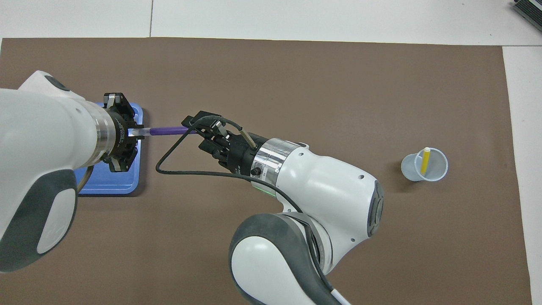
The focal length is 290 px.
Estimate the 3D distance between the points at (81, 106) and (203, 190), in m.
0.547
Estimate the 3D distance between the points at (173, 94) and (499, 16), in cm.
109.5
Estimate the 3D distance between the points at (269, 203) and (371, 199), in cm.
53.5
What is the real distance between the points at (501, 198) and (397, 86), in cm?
45.4
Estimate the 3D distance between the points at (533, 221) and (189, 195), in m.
1.021
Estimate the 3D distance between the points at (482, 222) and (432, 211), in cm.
14.8
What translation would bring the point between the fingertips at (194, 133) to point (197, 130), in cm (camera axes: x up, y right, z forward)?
0.1, 2.1, -6.2
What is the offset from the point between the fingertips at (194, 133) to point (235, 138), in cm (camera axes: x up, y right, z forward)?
-1.4, 9.0, -9.2
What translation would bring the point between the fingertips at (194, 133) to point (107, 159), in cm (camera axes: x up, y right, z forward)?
-4.5, -6.8, -17.4
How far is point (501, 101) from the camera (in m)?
0.918
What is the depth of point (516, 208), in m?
0.860
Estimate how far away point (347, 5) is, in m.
0.960
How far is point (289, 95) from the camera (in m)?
0.911
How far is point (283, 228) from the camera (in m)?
0.316
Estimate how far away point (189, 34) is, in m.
0.930
